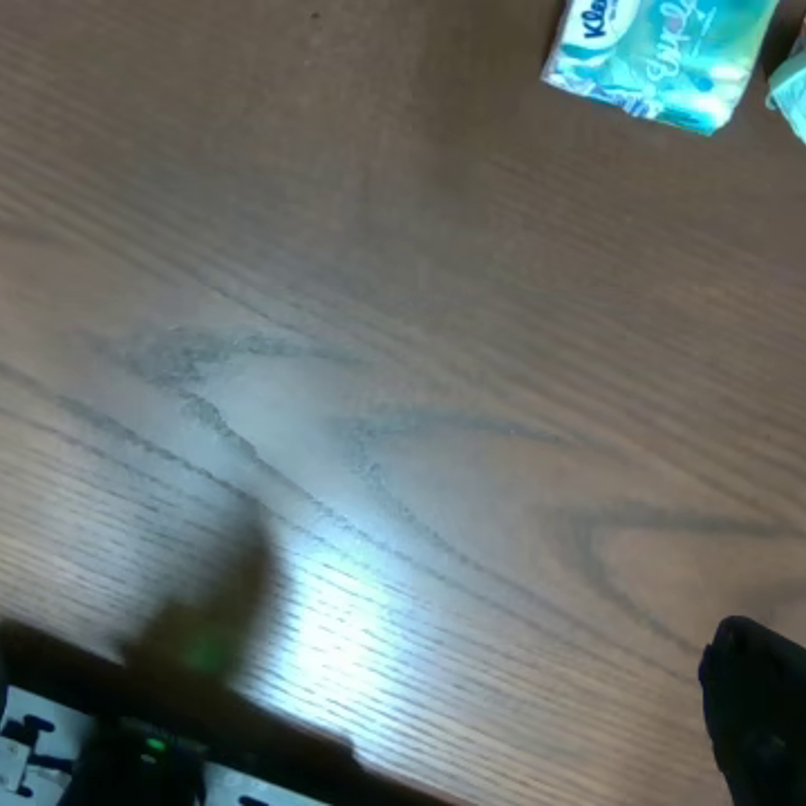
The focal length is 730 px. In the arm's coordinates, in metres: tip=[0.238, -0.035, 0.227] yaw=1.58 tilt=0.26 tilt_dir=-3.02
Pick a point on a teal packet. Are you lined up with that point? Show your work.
Teal packet: pixel (657, 57)
Spot straight below the gripper: (358, 376)
Offset right in the image ≈ 0.110 m
Offset up in the image ≈ 0.127 m
Image right, in the arm's axes = (cos(yaw), sin(yaw)) = (cos(1.58), sin(1.58)) = (-0.009, 1.000)
Image up, in the arm's axes = (-sin(yaw), cos(yaw)) = (-1.000, -0.009)
Move = offset right × image right + offset up × image up = 0.110 × (-0.009, 1.000) + 0.127 × (-1.000, -0.009) = (-0.128, 0.109) m
New position = tip + move = (0.238, -0.035) + (-0.128, 0.109) = (0.110, 0.074) m
Distance to move = √((-0.128)² + 0.109²) = 0.168 m
Lined up (within 0.02 m)? 0.168 ≥ 0.02, so no
